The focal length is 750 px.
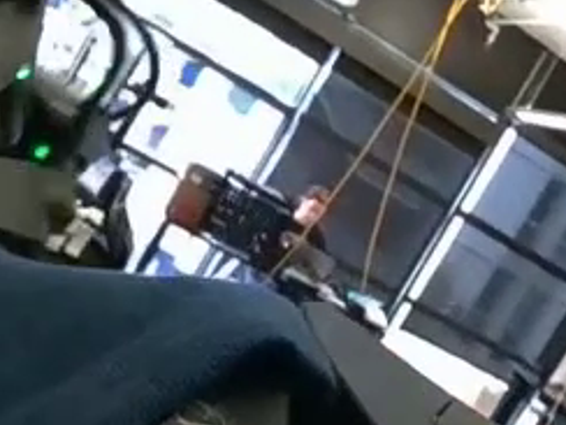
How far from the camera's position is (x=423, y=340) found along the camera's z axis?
5.23 meters

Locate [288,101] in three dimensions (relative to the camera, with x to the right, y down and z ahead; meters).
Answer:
(0.029, -0.702, 4.771)

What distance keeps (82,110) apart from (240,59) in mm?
4381

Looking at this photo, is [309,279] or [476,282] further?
[476,282]

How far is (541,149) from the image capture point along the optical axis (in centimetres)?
517.9

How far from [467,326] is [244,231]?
1992mm

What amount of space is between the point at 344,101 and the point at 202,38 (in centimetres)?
97.7

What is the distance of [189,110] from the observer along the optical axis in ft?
15.19

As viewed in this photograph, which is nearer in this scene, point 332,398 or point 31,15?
point 332,398

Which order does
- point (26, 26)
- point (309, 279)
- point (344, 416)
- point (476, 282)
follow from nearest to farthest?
point (344, 416) < point (26, 26) < point (309, 279) < point (476, 282)

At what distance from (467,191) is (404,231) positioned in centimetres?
49.1

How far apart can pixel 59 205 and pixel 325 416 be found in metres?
0.24

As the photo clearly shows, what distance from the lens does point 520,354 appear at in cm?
537.0

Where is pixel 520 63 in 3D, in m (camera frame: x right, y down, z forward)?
(1.516, -0.953, 4.936)

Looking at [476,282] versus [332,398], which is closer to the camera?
[332,398]

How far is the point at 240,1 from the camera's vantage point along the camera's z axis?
15.169 ft

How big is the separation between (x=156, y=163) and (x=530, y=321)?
280.6 cm

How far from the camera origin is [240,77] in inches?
184.99

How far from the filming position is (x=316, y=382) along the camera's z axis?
0.08 m

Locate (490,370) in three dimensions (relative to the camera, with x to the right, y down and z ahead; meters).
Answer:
(1.431, 1.093, 5.334)

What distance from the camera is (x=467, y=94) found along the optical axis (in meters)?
4.88

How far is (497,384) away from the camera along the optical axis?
5334mm

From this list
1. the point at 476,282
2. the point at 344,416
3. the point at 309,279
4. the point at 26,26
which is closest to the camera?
the point at 344,416
